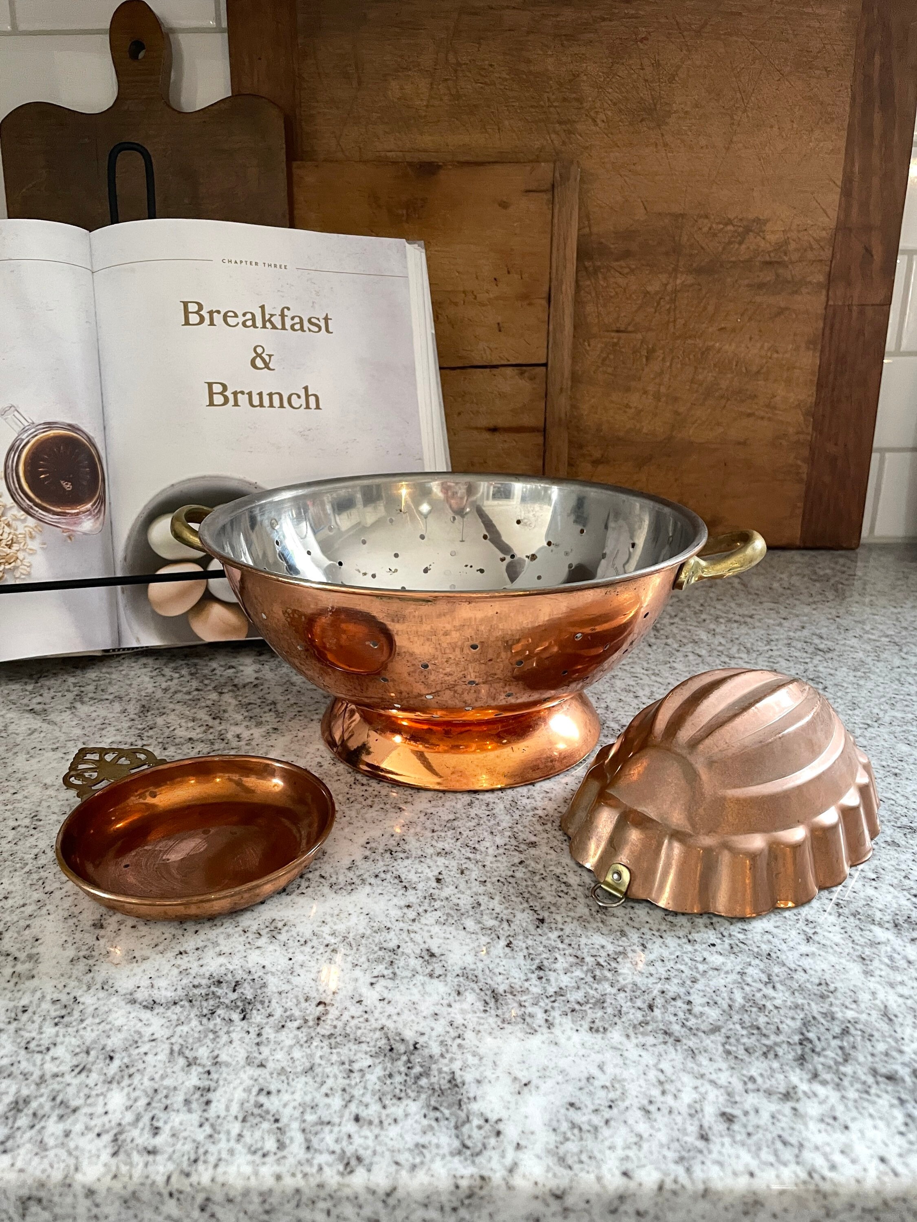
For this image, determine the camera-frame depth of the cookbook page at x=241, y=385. 29.9 in from the camera.
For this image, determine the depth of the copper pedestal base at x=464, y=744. 24.3 in from the camera.
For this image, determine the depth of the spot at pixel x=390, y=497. 29.2 in from the camera.
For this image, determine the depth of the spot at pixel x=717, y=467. 37.6 in from the camera.
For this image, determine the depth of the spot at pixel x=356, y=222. 34.1 in from the camera.
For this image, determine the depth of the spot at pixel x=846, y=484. 38.1 in from the camera.
